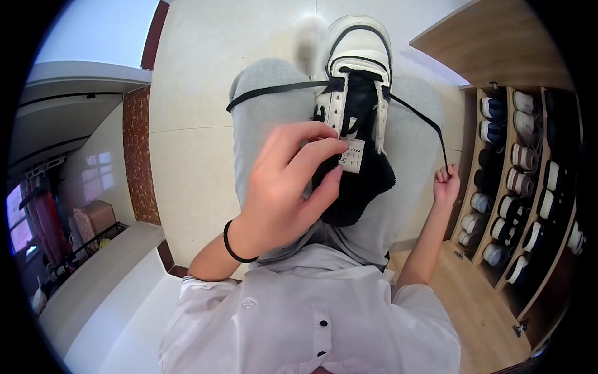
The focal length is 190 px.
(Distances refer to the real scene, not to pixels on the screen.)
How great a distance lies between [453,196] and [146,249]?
135.3 cm

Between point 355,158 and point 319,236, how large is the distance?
8.91 inches

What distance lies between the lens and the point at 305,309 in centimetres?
23.0

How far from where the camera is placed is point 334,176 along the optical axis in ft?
0.570

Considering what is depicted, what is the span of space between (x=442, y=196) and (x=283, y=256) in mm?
396

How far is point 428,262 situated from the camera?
1.084 feet

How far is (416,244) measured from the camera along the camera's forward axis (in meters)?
0.384

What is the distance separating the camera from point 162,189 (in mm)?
822

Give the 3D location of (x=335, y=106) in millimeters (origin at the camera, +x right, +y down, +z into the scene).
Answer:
(36, -83, 182)

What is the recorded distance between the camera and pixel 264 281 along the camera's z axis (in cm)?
28.0

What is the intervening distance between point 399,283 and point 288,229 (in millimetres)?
362

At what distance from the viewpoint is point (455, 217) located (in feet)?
2.324

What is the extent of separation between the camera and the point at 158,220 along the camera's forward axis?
0.888 metres

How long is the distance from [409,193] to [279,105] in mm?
203

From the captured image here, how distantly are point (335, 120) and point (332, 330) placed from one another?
248mm

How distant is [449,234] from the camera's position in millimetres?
681

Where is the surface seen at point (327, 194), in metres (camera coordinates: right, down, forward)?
(0.025, 0.006, 0.175)

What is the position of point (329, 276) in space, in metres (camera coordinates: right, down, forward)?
(0.054, 0.162, 0.324)
